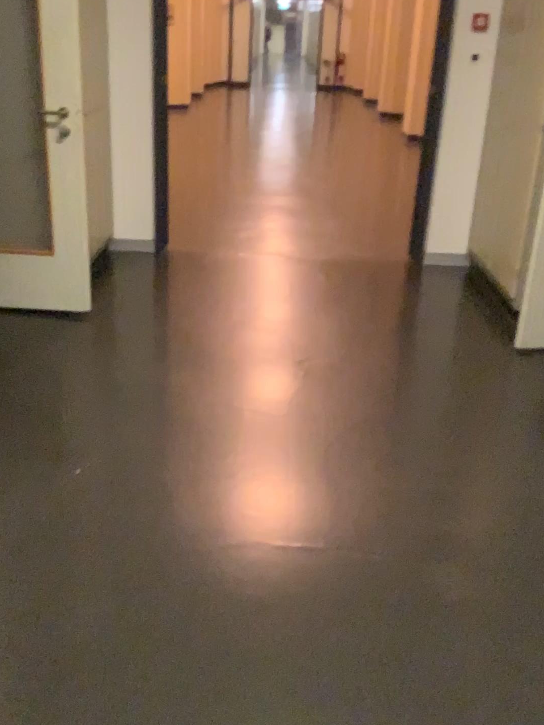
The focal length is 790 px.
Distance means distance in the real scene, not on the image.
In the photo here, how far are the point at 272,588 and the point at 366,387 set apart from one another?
55.7 inches

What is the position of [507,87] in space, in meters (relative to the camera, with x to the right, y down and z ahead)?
(1.31, -1.53, 4.40)

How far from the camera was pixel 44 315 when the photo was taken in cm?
401

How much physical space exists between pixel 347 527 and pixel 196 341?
1583 millimetres

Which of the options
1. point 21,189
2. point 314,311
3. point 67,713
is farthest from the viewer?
point 314,311

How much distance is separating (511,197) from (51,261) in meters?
2.43

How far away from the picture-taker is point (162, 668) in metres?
1.89

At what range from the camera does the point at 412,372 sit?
360cm

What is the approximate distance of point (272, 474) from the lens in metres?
2.75

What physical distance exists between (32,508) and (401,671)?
1.21m

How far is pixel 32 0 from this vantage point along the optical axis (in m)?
3.51

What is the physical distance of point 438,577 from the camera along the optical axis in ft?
7.46

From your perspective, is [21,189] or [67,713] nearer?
[67,713]

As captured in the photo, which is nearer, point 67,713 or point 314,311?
point 67,713

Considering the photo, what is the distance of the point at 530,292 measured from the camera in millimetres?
3748

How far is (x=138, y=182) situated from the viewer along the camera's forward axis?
4.87 meters

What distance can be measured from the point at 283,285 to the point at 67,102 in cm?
160

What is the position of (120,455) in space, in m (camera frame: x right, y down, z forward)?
(-0.54, 0.33, 2.80)

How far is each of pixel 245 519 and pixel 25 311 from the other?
2080mm

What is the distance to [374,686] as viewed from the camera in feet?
6.16

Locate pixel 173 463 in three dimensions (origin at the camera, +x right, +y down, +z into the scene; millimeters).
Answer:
(-345, 351, 2780)

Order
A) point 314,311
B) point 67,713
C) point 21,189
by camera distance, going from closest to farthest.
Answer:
point 67,713 < point 21,189 < point 314,311
